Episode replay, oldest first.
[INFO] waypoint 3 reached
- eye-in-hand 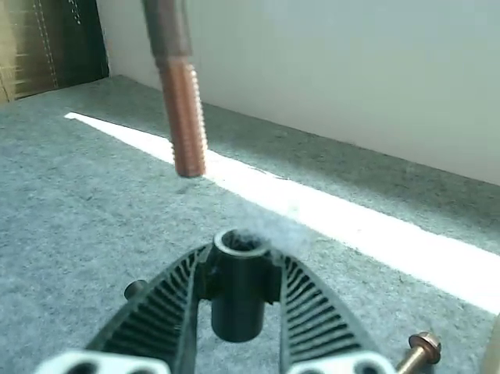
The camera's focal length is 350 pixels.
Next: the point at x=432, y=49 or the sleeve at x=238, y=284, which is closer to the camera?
the sleeve at x=238, y=284
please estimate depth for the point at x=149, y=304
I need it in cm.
9.2 centimetres
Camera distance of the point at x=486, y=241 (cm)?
32.6 centimetres
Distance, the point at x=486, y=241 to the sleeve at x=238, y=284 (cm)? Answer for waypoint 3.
30.5 centimetres
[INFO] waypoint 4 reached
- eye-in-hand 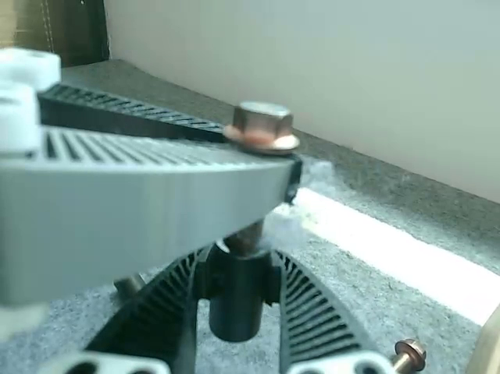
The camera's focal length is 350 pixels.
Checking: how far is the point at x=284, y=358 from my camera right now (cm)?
7.7 centimetres
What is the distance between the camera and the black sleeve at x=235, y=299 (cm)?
11.0 centimetres
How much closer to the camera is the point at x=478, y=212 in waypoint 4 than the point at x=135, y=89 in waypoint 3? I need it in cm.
26.4 centimetres
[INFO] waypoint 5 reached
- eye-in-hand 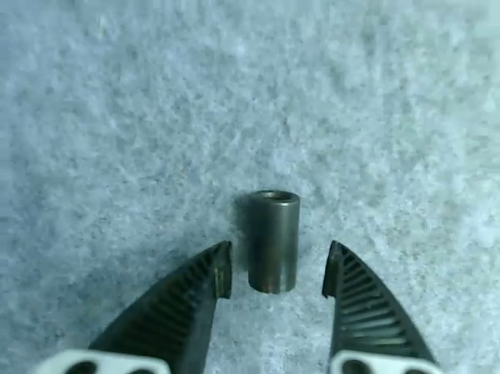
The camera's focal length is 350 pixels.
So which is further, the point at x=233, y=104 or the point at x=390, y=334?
the point at x=233, y=104
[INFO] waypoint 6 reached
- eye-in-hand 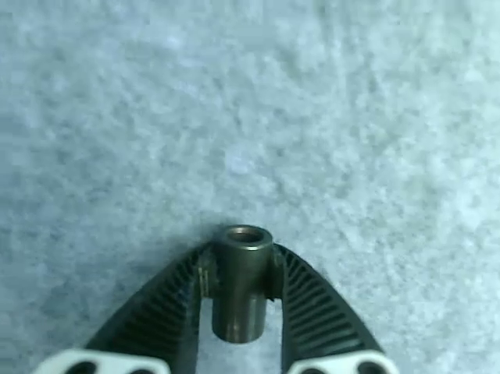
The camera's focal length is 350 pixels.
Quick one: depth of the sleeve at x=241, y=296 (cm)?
11.3 centimetres
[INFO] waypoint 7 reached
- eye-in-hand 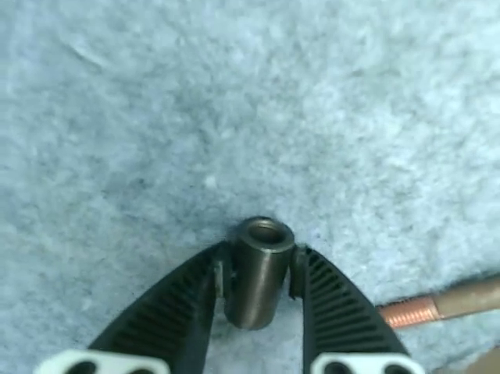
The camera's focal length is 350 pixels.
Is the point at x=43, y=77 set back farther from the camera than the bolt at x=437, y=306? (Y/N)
N
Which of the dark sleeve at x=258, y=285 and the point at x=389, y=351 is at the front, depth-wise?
the point at x=389, y=351
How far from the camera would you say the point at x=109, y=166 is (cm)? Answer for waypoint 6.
11.7 centimetres
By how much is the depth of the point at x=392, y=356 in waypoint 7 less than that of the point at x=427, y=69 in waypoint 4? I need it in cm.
32.8 centimetres
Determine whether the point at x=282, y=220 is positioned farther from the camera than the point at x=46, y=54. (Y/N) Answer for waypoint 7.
Y
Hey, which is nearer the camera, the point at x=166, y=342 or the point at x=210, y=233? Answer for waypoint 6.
the point at x=166, y=342
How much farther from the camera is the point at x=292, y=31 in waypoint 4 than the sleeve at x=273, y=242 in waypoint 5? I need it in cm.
35.4 centimetres
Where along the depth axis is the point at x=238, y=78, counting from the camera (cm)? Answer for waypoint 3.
55.4 centimetres
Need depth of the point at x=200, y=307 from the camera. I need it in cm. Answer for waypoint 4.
25.1 centimetres
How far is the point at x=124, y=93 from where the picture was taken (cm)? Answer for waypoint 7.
9.5 centimetres
